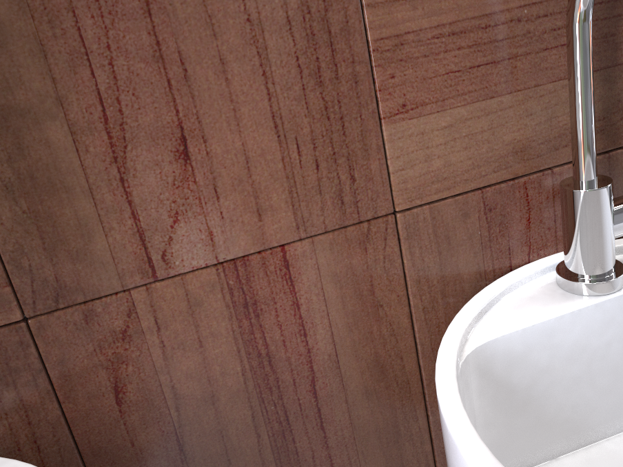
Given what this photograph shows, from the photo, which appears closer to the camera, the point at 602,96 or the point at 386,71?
the point at 386,71

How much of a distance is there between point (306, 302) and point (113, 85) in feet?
0.79

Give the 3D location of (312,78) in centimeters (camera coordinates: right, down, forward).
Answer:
(0, -12, 48)

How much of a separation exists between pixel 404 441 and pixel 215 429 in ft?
0.63

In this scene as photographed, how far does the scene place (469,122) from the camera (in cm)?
53

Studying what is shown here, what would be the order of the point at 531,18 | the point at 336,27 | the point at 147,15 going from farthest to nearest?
the point at 531,18 → the point at 336,27 → the point at 147,15

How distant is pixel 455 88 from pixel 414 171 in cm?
8

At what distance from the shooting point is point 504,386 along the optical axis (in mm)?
522

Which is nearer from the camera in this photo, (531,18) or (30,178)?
(30,178)

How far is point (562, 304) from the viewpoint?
20.8 inches

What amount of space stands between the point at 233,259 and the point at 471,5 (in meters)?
0.29

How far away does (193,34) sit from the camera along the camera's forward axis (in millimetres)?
448

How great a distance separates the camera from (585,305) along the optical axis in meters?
0.52

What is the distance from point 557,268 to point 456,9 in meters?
0.25

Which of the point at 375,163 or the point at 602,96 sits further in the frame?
the point at 602,96

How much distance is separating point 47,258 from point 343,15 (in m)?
0.30

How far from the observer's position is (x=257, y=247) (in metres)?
0.51

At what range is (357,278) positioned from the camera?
0.55m

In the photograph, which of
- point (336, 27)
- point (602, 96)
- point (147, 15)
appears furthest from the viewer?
point (602, 96)

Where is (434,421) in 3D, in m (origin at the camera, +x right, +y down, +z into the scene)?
(0.12, 0.19, 0.62)

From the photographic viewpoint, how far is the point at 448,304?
0.58m

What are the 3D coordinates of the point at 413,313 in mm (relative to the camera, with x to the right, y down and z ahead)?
(95, 74, 572)

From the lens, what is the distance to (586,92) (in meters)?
0.49
